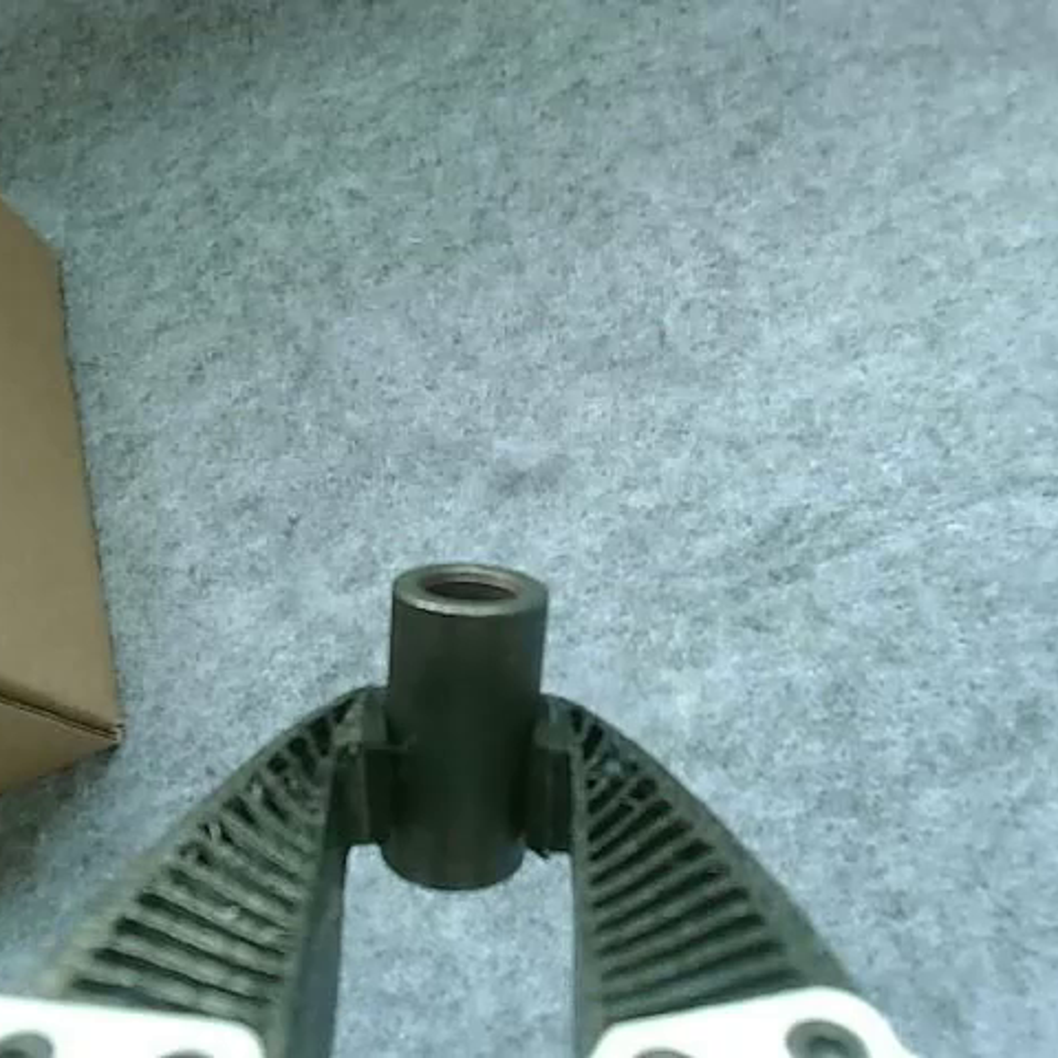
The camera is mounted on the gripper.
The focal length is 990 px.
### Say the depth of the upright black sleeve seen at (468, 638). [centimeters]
10.9 centimeters.

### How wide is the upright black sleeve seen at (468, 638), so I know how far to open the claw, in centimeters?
My estimate is 1.7 centimeters.

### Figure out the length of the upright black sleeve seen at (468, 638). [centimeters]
3.8 centimeters, roughly.

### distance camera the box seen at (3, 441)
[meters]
0.209 meters or so.

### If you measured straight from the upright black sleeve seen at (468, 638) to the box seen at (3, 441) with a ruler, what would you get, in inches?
Close to 5.7 inches.

